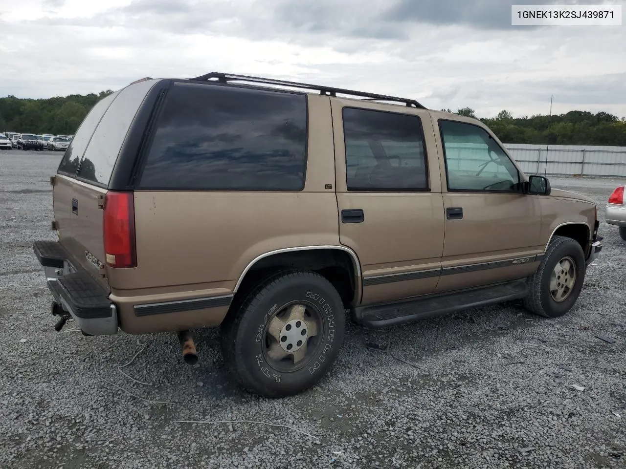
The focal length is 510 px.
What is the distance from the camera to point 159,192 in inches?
109

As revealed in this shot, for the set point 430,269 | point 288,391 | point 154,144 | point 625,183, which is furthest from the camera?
point 625,183

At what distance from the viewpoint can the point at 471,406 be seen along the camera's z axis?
334 cm

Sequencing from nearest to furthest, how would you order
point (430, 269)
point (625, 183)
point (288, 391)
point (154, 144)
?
point (154, 144) < point (288, 391) < point (430, 269) < point (625, 183)

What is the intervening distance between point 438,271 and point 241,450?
207 centimetres

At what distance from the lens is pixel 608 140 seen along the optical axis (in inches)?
1451

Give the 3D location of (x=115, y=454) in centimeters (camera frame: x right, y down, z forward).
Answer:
(-107, 119, 273)

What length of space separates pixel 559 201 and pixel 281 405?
3384 mm

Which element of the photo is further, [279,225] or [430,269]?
[430,269]

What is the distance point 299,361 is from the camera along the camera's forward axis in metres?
3.44

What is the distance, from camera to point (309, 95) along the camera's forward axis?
349 centimetres

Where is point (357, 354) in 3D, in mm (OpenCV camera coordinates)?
(358, 972, 4094)

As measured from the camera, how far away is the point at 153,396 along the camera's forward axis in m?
3.35

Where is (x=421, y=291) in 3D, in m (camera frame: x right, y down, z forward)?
(0.87, 0.46, 4.06)

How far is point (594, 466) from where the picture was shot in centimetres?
277

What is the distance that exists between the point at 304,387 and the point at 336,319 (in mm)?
506

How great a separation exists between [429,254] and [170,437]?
224 cm

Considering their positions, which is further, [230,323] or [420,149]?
[420,149]

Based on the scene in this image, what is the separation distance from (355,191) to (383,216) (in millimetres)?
281

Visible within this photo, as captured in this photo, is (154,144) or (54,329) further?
(54,329)

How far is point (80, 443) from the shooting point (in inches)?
111

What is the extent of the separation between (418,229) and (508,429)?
1485 mm

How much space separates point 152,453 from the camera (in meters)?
2.75
